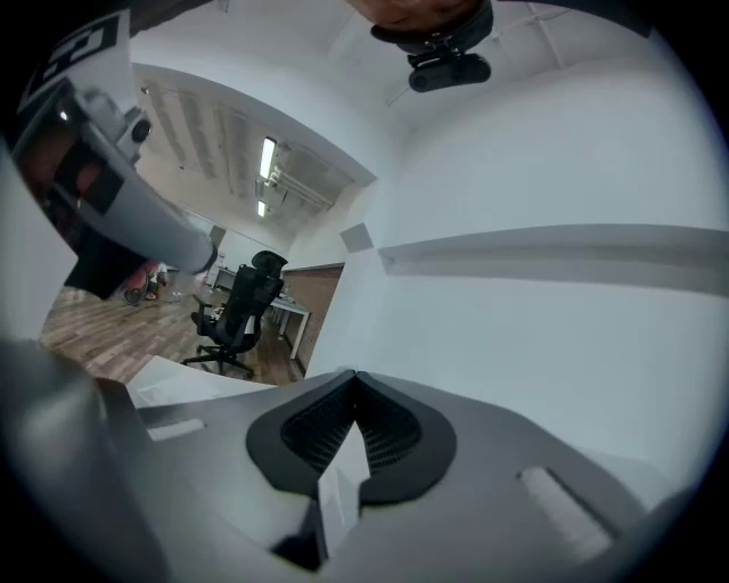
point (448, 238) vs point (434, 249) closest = point (448, 238)
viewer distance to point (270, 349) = 92 inches
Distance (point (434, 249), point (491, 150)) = 28 inches
